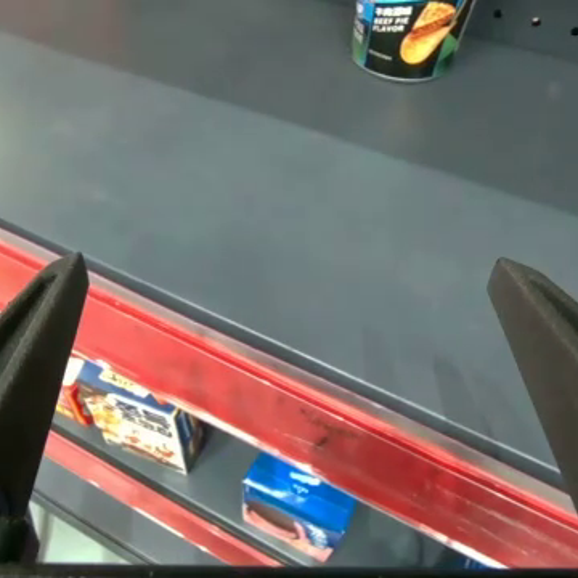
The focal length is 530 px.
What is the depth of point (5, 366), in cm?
9.0
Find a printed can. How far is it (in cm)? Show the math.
Position in the image: (408, 31)
Edge pixels: (354, 40), (458, 40)
Size in the image = 458 - 354 = 104 px
Physical size ~ 6.6 cm
Distance = focal length * physical size / size in the image = 530 * 6.6 / 104 = 33.6 cm
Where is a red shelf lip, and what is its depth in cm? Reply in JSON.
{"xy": [466, 498], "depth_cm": 20.4}
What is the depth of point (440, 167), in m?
0.297
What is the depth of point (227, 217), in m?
0.270
